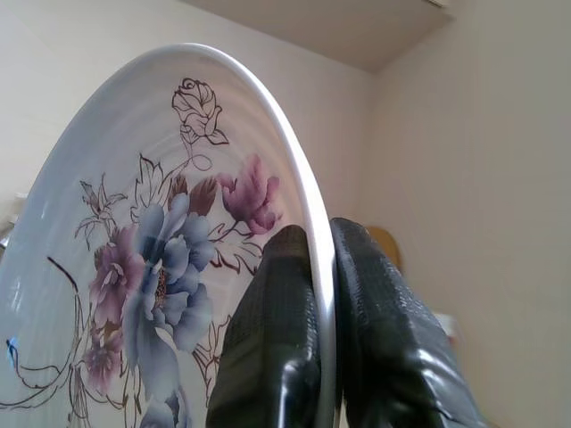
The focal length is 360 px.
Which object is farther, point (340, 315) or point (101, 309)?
point (101, 309)

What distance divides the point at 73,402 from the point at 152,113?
0.13 metres

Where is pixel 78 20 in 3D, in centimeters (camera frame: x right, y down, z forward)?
(-50.2, -45.4, 86.9)

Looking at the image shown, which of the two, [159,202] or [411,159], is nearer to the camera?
[159,202]

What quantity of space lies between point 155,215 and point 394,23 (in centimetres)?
91.8

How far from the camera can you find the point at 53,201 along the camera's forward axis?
18.9 centimetres

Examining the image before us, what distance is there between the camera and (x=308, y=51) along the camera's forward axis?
1.03m

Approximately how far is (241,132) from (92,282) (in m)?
0.11

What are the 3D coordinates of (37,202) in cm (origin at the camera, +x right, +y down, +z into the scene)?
(-13.0, -0.3, 18.8)

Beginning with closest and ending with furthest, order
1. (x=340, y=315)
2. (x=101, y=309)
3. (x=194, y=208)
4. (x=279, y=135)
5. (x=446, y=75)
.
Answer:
(x=340, y=315)
(x=279, y=135)
(x=194, y=208)
(x=101, y=309)
(x=446, y=75)

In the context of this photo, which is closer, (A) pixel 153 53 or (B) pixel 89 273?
(A) pixel 153 53

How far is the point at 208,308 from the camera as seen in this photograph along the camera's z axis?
12.5cm

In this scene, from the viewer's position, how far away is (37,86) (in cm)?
84.0

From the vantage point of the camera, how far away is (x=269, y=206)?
11.6 centimetres

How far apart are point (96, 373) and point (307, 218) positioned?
0.442ft

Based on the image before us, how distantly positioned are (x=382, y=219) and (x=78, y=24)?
878 millimetres

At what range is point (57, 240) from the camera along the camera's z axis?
7.50 inches

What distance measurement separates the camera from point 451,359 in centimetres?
5.7

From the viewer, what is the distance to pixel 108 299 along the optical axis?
0.16m

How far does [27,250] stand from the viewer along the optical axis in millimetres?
189

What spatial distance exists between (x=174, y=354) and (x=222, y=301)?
28 mm

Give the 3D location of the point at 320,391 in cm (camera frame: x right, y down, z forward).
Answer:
(0.6, 3.1, 6.2)

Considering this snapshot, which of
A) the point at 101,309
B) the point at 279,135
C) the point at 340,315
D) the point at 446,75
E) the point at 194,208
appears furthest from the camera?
the point at 446,75
